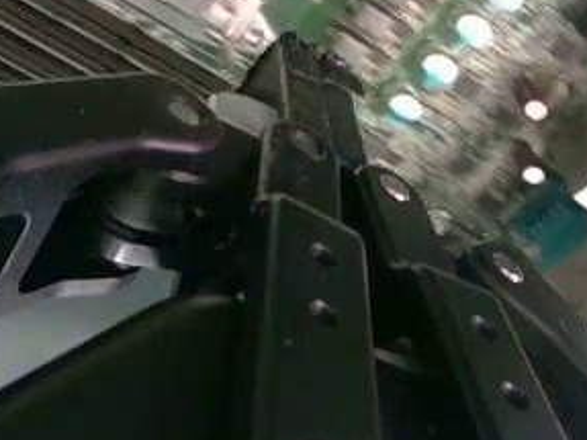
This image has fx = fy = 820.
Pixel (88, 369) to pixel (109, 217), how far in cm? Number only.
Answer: 3.8
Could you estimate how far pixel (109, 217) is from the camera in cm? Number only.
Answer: 10.7
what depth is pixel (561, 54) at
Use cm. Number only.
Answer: 22.5
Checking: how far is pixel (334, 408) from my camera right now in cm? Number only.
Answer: 7.3
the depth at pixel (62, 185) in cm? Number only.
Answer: 9.2
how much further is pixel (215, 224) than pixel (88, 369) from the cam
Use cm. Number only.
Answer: 4.2
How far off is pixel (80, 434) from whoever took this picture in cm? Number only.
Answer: 6.6
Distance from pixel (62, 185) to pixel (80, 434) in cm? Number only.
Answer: 3.5
